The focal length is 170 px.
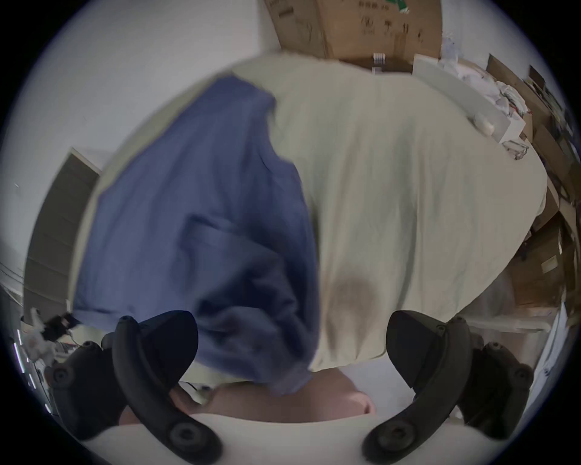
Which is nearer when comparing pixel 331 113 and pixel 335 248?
pixel 335 248

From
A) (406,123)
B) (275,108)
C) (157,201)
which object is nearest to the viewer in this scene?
(406,123)

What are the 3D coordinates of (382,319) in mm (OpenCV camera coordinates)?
(66, 62, 101)

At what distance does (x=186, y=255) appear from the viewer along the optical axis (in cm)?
15.3

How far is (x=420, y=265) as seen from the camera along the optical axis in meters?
0.105

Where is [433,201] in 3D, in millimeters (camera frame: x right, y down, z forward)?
(131, -28, 119)

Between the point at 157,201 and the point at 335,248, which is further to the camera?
the point at 157,201

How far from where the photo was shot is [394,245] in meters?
0.116

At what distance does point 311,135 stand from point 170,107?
716mm

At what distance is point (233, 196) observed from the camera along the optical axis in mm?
177

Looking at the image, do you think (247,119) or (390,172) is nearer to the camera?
(390,172)

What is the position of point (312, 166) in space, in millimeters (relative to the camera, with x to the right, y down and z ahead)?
(22, -66, 162)

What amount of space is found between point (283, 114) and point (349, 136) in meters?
0.110

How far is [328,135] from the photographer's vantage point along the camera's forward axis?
175mm

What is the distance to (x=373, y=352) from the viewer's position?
9.3 centimetres

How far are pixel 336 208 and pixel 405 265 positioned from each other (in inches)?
2.84

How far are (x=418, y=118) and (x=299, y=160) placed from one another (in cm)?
19.2

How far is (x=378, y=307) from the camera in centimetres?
10.4

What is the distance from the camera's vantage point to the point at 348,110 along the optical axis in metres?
0.189

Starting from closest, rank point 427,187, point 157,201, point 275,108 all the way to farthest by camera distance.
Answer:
point 427,187 → point 157,201 → point 275,108

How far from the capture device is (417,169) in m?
0.134

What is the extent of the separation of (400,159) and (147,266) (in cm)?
32.0

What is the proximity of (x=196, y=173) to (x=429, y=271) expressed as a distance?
0.268 metres
